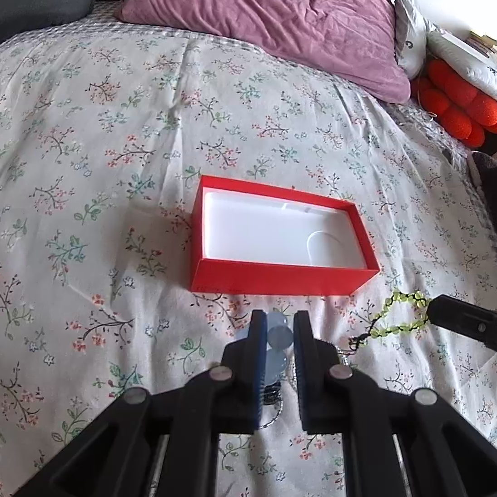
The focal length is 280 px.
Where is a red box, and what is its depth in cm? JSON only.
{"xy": [241, 220], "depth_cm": 25.9}
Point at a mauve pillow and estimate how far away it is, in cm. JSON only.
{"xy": [326, 17], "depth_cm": 52.5}
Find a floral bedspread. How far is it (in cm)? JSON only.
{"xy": [69, 152], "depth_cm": 24.5}
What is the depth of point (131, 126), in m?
0.295
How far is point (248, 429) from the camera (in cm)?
6.4
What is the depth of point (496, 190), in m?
0.522
